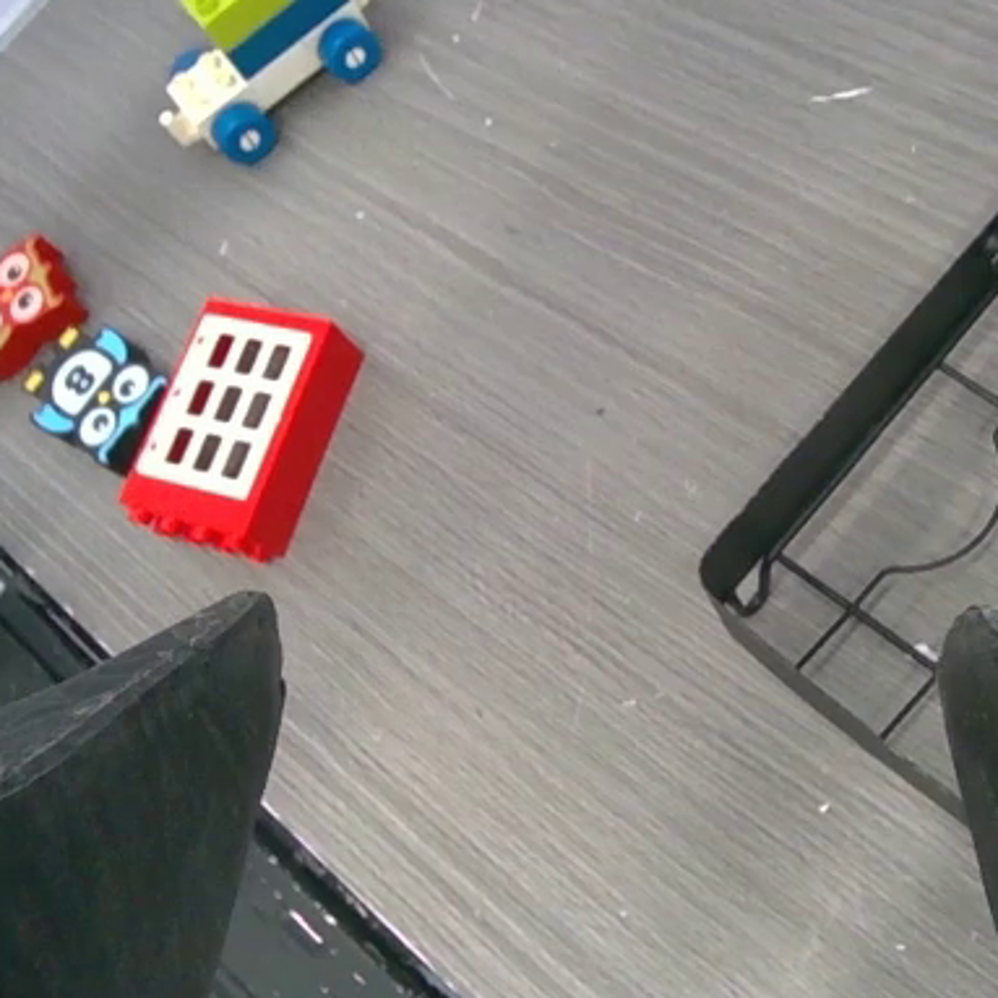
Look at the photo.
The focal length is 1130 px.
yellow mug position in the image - no yellow mug in view
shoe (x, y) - no shoe in this image
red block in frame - yes
